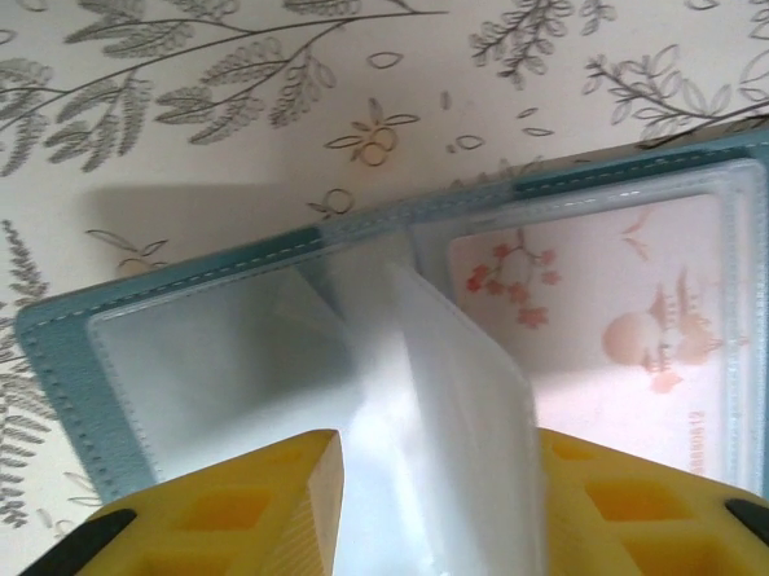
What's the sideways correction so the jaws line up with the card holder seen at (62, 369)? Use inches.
3.6 to the left

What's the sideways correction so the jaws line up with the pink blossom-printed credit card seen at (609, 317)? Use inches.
1.6 to the right

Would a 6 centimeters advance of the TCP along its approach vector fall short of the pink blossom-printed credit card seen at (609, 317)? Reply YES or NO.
NO

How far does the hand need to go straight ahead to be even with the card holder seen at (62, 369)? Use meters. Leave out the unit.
0.032

